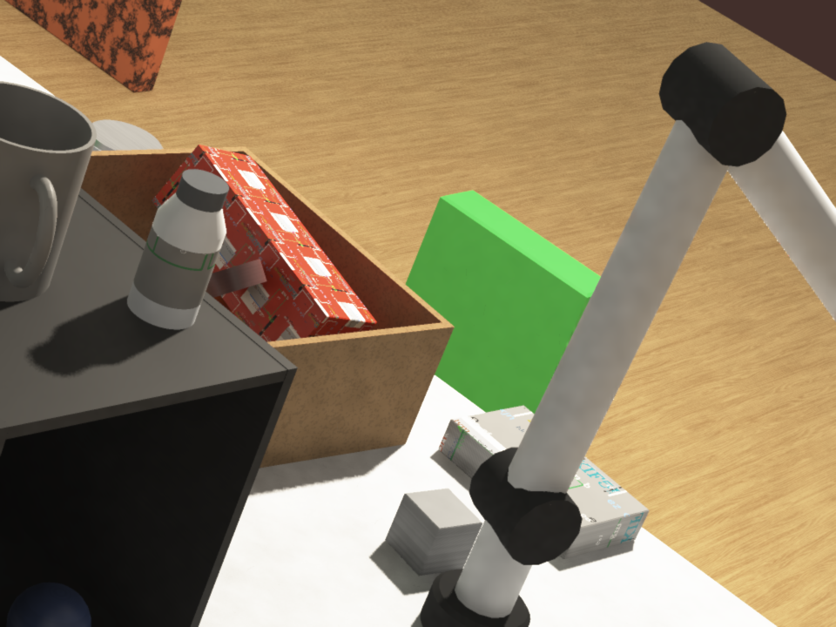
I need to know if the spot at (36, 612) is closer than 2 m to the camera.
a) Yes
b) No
a) Yes
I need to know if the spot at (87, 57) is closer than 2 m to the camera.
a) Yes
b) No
b) No
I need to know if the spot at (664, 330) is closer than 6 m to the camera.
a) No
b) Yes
b) Yes
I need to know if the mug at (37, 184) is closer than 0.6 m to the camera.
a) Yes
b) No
b) No
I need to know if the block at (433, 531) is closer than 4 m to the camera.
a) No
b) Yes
b) Yes
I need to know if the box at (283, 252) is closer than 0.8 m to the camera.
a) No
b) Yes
a) No
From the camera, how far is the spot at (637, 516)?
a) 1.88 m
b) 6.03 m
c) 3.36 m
a) 1.88 m
